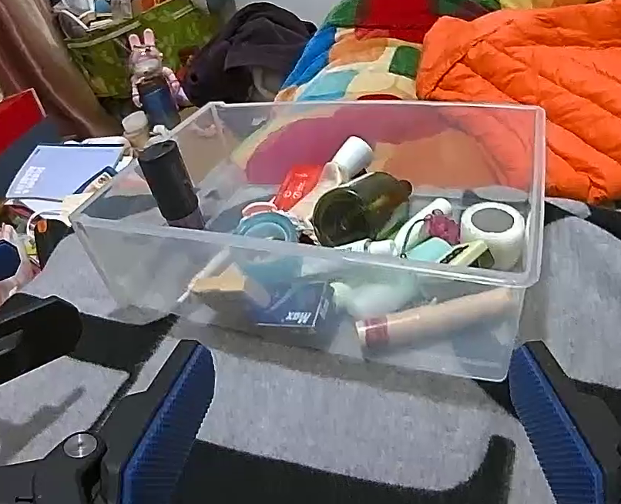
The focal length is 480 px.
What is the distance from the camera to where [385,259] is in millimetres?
184

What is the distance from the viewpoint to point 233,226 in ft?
1.175

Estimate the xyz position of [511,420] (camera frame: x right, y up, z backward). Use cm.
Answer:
(8.8, -7.7, -19.1)

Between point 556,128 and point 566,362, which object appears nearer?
point 566,362

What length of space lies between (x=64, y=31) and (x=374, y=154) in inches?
79.09

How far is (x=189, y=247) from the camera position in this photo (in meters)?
0.229

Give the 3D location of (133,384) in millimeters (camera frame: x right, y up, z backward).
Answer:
(-102, -76, -252)

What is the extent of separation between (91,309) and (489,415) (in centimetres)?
26.5

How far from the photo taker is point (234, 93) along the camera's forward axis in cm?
106.8

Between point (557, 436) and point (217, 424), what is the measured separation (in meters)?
0.179

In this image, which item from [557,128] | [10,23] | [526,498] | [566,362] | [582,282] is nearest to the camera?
[526,498]

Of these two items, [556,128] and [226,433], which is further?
[556,128]

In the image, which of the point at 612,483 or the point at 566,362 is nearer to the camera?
the point at 612,483

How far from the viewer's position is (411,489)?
17.6 centimetres

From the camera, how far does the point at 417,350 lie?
21.3 centimetres

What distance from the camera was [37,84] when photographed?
1.619m

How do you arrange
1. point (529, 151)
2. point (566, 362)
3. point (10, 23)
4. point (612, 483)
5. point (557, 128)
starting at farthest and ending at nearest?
1. point (10, 23)
2. point (557, 128)
3. point (529, 151)
4. point (566, 362)
5. point (612, 483)

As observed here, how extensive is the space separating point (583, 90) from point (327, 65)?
48.1 centimetres

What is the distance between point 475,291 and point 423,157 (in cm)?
16.6

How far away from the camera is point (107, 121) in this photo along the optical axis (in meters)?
1.920

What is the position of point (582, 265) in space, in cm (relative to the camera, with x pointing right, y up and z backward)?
(15.6, -0.9, -24.3)

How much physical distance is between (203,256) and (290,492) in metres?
0.118

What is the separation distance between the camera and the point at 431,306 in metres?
0.189
